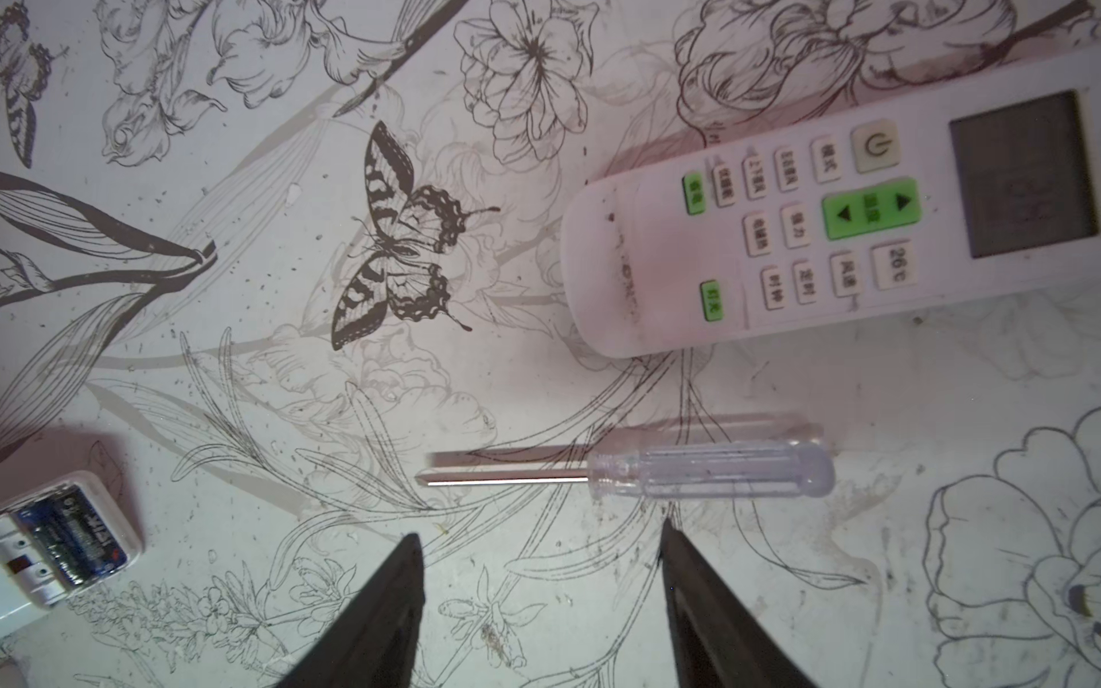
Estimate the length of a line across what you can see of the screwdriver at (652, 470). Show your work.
Physical size ≈ 15.3 cm
Edges: (417, 475), (832, 467)
Size in pixels = √((832 − 417)² + (475 − 467)²) = 415 px
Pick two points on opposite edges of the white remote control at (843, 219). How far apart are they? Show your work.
Physical size ≈ 5.3 cm
Edges: (822, 118), (864, 316)
Size in pixels = √((864 − 822)² + (316 − 118)²) = 202 px
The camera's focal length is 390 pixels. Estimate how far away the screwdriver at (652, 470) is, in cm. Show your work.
Distance = focal length × physical size ÷ size in pixels = 390 × 15.3 ÷ 415 = 14.4 cm
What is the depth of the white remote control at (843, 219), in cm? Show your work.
Distance = focal length × physical size ÷ size in pixels = 390 × 5.3 ÷ 202 = 10.2 cm
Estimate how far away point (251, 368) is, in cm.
18.5
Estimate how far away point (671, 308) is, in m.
0.120
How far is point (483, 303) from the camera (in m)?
0.154
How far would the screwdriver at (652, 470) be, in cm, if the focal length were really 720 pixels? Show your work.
Distance = focal length × physical size ÷ size in pixels = 720 × 15.3 ÷ 415 = 26.5 cm
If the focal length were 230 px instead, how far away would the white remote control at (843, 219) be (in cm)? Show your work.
Distance = focal length × physical size ÷ size in pixels = 230 × 5.3 ÷ 202 = 6.0 cm
